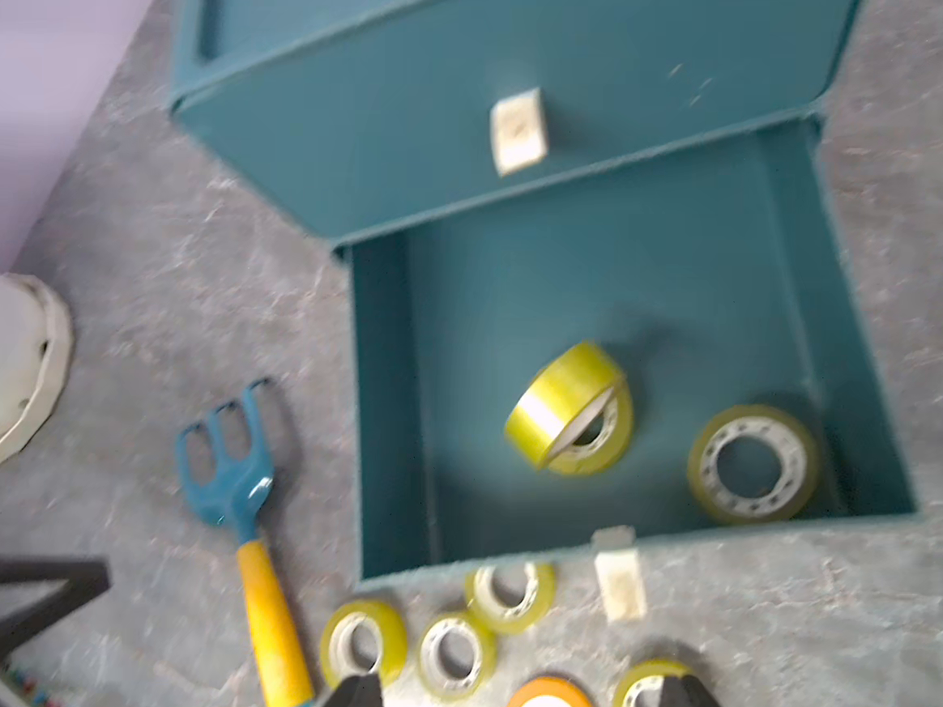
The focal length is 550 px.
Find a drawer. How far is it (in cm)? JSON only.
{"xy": [351, 48], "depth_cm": 13.9}
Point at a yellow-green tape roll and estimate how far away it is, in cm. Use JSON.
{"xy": [750, 423], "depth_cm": 21.8}
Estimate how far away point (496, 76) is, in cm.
15.2
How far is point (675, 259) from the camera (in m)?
0.247
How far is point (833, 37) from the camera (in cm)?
15.0
